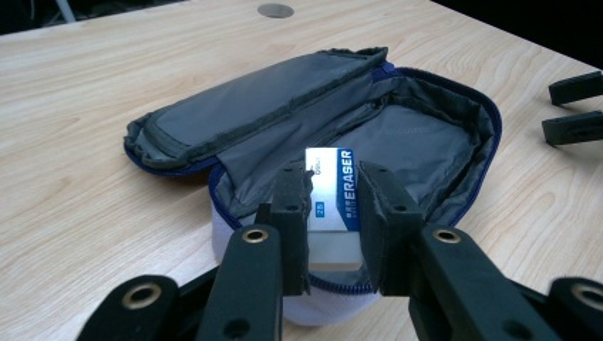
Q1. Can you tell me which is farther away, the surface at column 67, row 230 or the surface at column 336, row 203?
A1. the surface at column 67, row 230

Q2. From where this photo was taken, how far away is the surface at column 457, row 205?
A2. 0.170m

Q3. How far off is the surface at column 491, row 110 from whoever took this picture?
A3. 0.224m

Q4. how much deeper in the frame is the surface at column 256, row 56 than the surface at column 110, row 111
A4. 0.082m

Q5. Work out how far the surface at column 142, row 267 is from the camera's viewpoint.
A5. 0.173m

